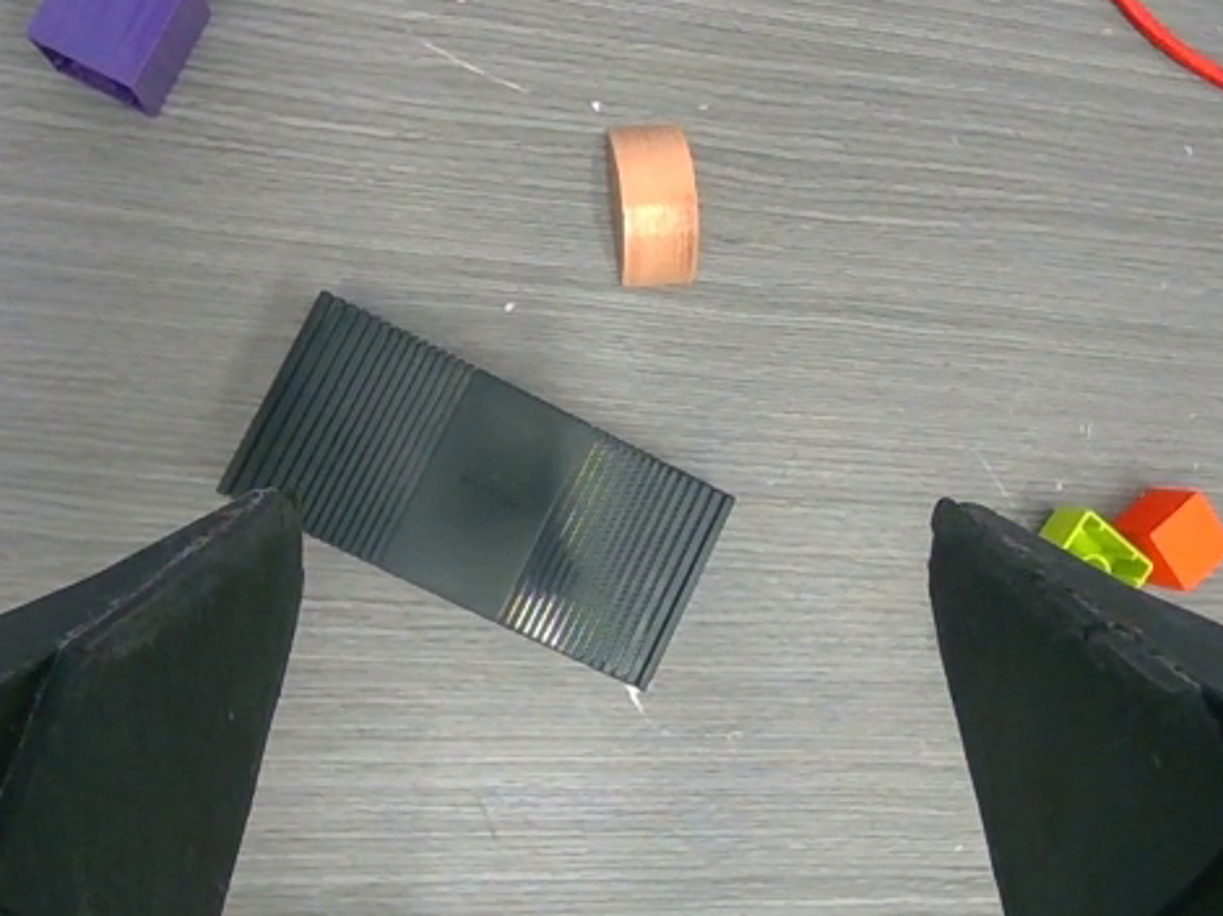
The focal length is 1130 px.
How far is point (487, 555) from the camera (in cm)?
33.2
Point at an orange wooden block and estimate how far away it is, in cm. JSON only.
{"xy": [1172, 526], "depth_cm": 38.1}
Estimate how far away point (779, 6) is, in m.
0.39
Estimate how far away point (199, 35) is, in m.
0.34
